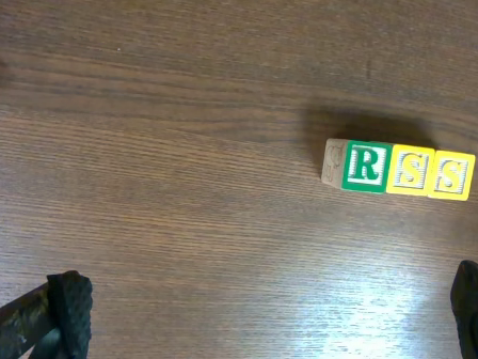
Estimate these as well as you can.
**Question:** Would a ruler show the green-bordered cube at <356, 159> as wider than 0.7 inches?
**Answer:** Yep.

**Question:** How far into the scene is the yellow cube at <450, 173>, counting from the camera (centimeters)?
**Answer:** Around 22 centimeters.

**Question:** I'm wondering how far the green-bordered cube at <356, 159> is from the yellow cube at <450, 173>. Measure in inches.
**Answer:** Around 3 inches.

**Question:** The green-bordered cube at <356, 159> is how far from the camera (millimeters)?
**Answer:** Around 205 millimeters.

